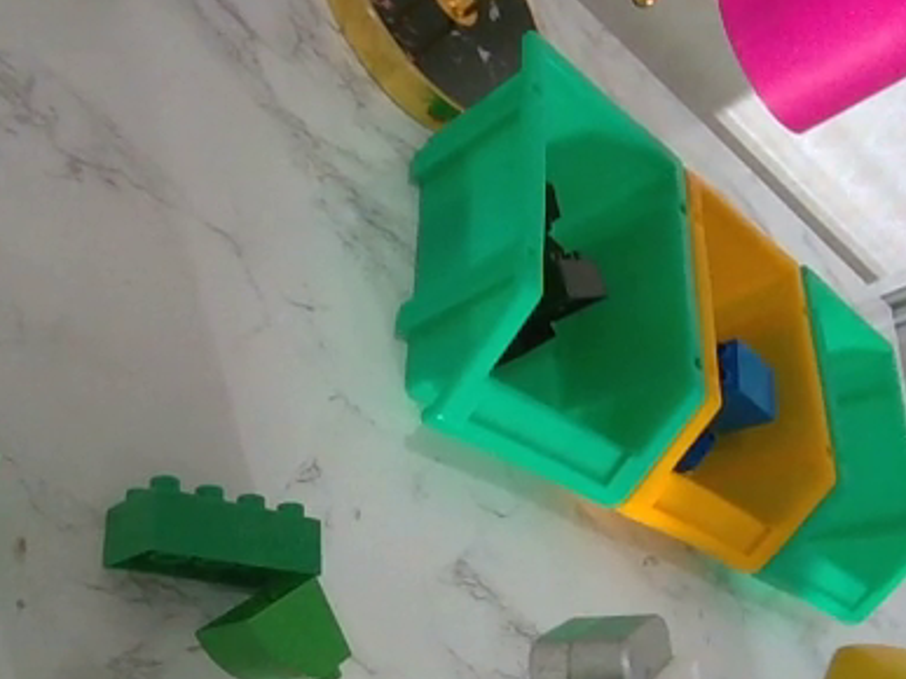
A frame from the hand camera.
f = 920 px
I'm curious, is the green bin at pixel (539,136) wider than 4 in? Format: JSON
=> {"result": true}
which way does the green bin at pixel (539,136) need to move to get to the orange bin at pixel (736,509)? left or right? Format: JSON
=> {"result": "right"}
is the green bin at pixel (539,136) down or up from the orange bin at pixel (736,509) in the photo? one word answer
Format: JSON
=> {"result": "up"}
